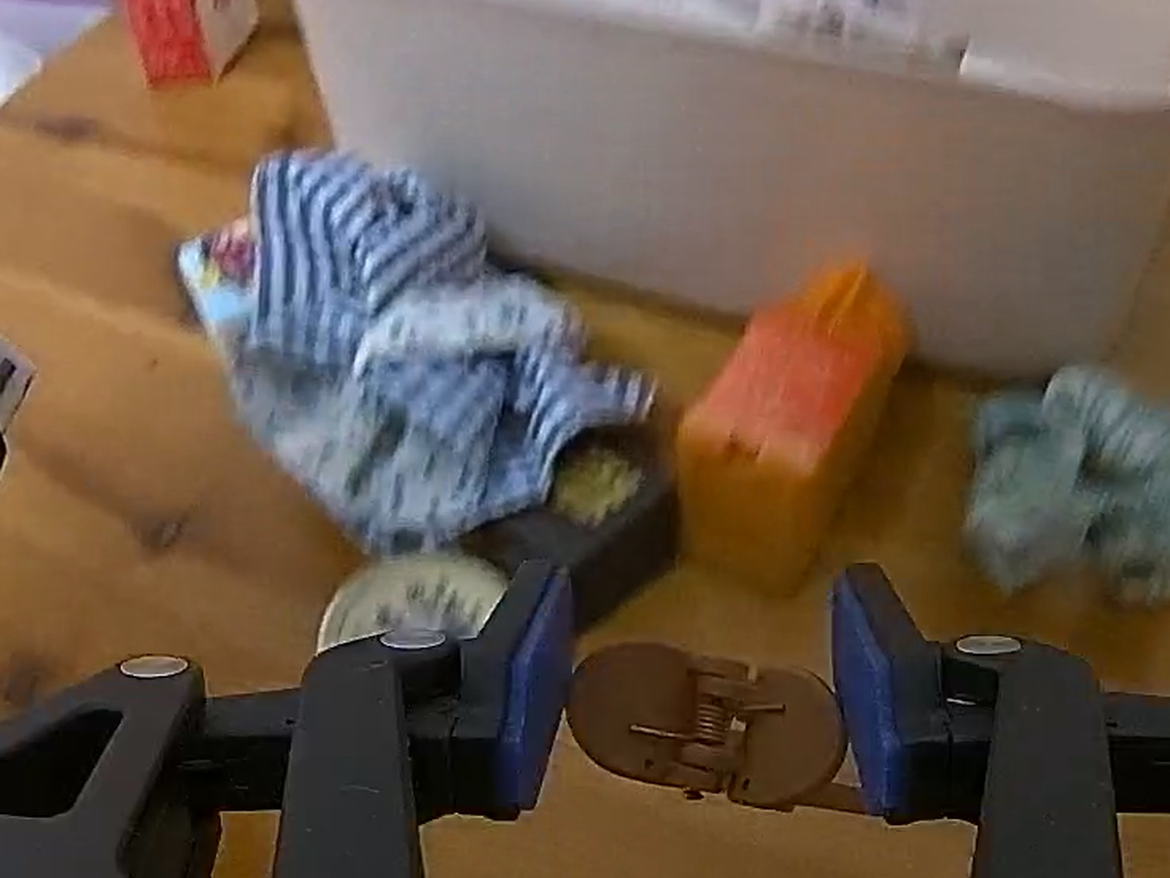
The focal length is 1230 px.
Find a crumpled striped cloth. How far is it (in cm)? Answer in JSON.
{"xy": [412, 357], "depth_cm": 29.6}
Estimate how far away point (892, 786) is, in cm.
9.6
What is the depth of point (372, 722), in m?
0.085
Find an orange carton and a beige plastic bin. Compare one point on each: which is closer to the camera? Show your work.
Orange carton: at (794, 438), depth ≈ 28.3 cm
Beige plastic bin: at (714, 158), depth ≈ 32.4 cm
Compare the depths: 28.3 < 32.4
Closer to the camera: orange carton
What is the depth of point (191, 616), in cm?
31.2
